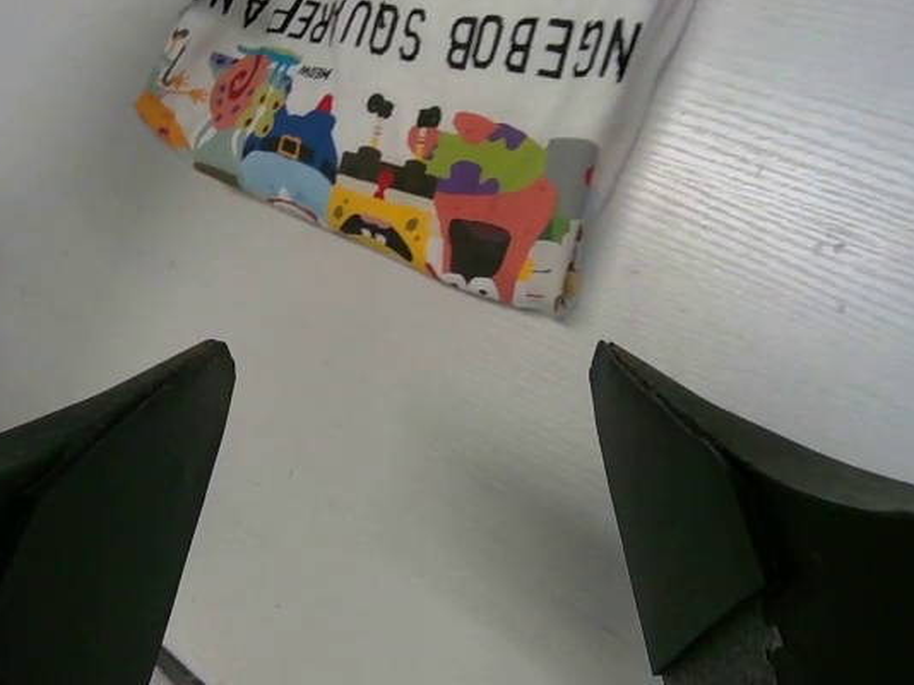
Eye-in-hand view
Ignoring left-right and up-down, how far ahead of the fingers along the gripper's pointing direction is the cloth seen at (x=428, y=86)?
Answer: approx. 0.176 m
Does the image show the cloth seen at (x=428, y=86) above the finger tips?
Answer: yes
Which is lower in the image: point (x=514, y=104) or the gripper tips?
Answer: the gripper tips
